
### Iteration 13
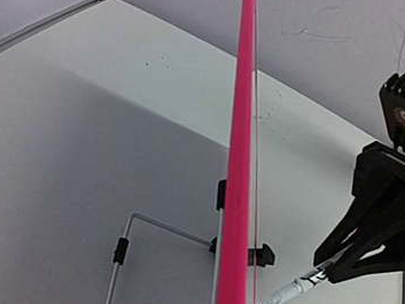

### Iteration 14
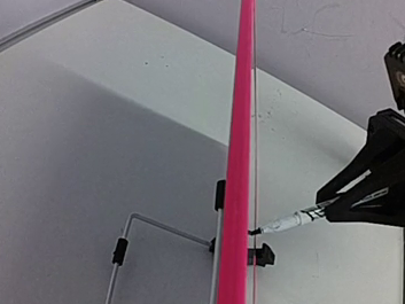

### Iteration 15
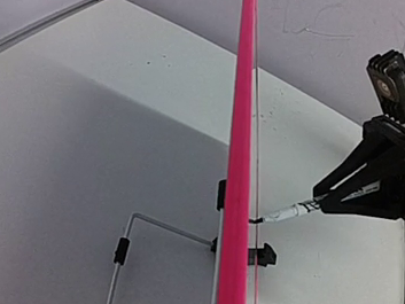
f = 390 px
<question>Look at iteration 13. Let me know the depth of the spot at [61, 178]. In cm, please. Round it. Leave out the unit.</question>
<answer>43</answer>
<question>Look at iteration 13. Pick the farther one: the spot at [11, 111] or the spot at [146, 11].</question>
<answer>spot at [146, 11]</answer>
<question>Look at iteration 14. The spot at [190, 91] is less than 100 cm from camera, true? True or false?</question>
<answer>true</answer>
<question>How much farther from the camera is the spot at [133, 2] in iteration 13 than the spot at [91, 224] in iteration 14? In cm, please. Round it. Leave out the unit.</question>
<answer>47</answer>
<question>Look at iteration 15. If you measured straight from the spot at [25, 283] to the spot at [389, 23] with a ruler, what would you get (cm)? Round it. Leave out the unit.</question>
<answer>72</answer>
